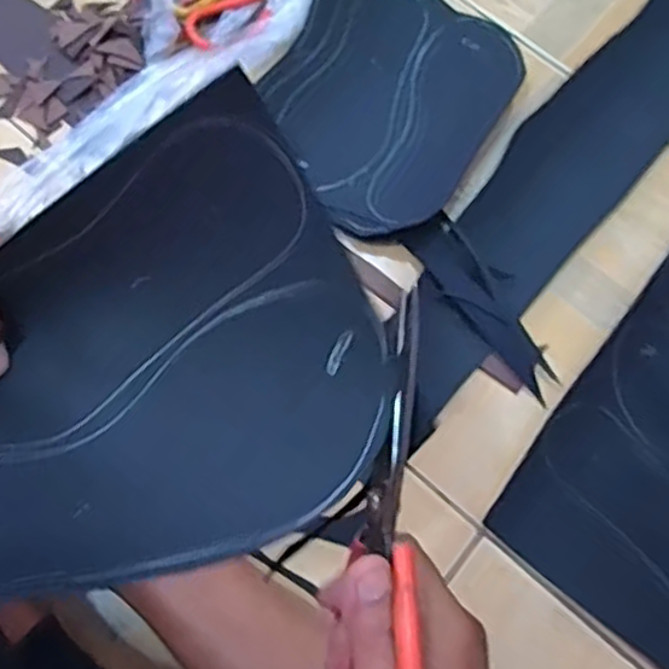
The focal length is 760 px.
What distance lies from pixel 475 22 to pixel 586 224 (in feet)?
0.738

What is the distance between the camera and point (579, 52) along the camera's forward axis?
754 millimetres

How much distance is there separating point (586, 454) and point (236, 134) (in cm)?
42.6

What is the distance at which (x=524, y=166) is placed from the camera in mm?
696

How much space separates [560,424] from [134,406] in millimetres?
390

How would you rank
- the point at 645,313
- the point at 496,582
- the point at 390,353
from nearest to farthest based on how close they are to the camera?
1. the point at 390,353
2. the point at 496,582
3. the point at 645,313

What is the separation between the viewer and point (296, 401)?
1.119ft

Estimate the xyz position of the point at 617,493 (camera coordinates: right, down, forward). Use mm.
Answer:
(218, 122, 623)

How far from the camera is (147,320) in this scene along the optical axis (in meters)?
0.346

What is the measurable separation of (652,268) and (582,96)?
0.174 metres

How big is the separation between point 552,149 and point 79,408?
0.517 m

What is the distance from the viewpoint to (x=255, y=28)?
69.2 centimetres

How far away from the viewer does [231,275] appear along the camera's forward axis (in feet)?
1.117

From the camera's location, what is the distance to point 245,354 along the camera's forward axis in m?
0.345

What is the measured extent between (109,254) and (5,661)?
27.3 centimetres

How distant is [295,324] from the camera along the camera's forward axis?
0.343 meters

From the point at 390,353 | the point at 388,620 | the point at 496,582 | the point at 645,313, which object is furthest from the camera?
the point at 645,313

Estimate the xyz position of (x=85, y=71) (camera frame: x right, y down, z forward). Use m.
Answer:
(-0.228, -0.240, 0.669)

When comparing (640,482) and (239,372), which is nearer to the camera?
(239,372)

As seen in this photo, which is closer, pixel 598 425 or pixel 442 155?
pixel 598 425

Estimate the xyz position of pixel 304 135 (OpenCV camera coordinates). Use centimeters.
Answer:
(-2.7, -17.9, 67.8)

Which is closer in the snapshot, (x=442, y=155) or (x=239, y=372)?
(x=239, y=372)

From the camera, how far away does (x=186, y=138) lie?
314 mm
